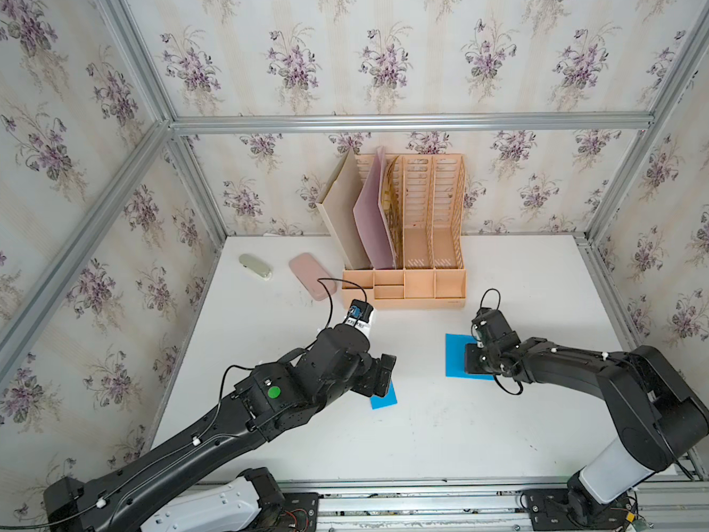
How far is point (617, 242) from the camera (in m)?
1.181
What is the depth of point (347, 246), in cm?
98.3
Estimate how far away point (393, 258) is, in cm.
102.5
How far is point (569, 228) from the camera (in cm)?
127.1
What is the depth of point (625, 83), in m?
0.927
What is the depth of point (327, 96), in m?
0.948
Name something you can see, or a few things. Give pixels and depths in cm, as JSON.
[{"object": "aluminium mounting rail", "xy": [421, 510], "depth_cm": 76.5}]
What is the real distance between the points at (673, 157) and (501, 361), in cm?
69.4
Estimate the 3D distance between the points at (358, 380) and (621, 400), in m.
0.360
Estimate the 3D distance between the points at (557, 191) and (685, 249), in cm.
37.4
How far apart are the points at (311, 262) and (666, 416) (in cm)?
90.7
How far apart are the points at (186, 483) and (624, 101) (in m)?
1.158
